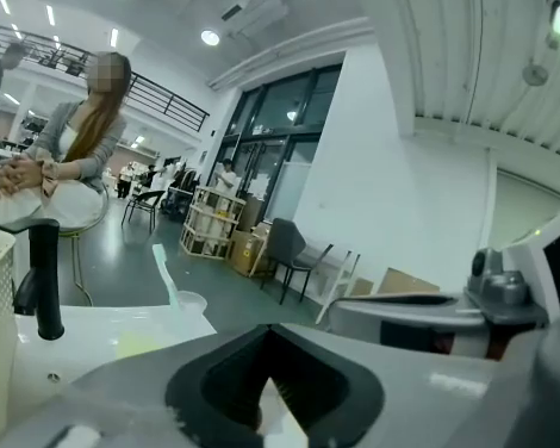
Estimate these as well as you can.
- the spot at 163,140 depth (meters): 4.8
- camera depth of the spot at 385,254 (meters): 1.9
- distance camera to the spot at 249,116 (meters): 4.3
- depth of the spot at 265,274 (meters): 2.3
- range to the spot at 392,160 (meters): 2.0
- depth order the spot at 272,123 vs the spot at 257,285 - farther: spot at 272,123
